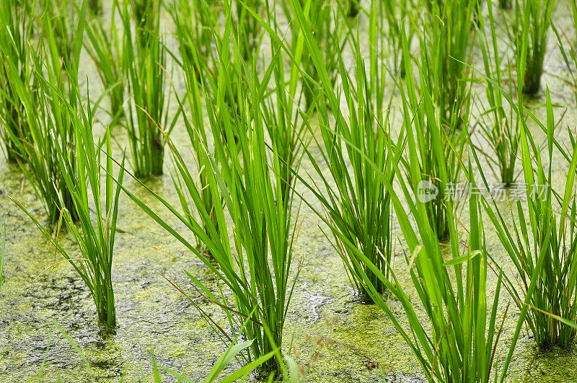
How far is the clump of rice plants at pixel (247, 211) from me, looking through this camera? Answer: Close to 130.7 centimeters.
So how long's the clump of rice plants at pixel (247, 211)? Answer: 47.0 centimeters, roughly.
